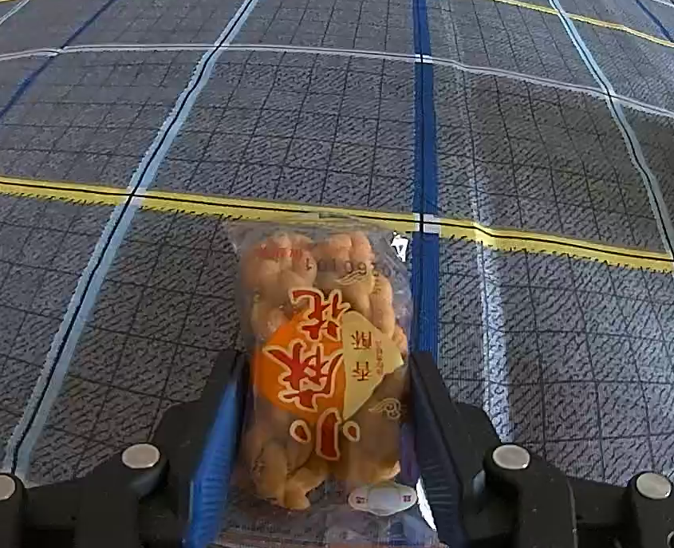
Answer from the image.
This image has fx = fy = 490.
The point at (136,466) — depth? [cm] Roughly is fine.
7 centimeters or so.
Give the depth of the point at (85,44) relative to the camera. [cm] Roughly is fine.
About 24 centimeters.
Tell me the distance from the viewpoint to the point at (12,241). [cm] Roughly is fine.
Estimated at 15 centimeters.
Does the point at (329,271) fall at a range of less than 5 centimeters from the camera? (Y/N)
N.
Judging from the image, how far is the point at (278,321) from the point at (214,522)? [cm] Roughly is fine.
Just about 5 centimeters.
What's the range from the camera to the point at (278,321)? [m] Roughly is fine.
I'd say 0.11 meters.
